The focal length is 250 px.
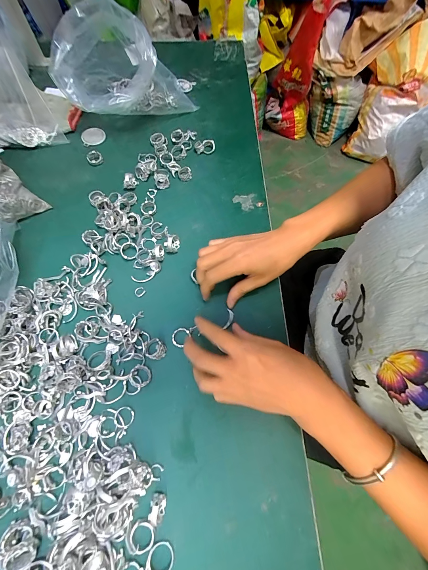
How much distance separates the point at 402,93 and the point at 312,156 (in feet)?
1.554

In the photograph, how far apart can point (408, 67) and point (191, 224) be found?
5.139 ft

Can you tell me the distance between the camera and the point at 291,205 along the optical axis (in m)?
1.343

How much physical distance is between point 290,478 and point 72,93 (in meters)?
0.606

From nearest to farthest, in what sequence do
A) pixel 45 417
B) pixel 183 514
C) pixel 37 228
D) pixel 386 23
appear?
pixel 183 514 → pixel 45 417 → pixel 37 228 → pixel 386 23

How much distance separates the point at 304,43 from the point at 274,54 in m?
0.348

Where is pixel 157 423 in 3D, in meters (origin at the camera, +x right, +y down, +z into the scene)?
(-0.060, 0.147, 0.264)

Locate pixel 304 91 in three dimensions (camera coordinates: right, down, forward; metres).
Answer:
(0.501, -1.070, 1.378)

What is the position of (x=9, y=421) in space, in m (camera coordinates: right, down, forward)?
(-0.214, 0.143, 0.261)

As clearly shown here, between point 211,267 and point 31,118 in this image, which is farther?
point 31,118

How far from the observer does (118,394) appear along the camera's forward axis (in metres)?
0.272

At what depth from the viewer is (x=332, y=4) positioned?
3.727ft

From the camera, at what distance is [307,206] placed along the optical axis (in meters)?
1.358

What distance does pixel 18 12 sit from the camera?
476mm

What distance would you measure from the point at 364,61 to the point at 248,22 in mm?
641

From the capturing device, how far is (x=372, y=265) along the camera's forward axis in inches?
7.89

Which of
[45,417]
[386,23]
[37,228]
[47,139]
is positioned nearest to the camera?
[45,417]

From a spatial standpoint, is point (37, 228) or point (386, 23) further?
point (386, 23)

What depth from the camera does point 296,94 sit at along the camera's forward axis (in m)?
1.376

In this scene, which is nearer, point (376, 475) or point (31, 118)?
point (376, 475)

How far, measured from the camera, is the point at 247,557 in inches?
8.83

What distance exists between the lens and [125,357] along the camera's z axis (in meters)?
0.288

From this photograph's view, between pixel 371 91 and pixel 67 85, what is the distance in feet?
5.341
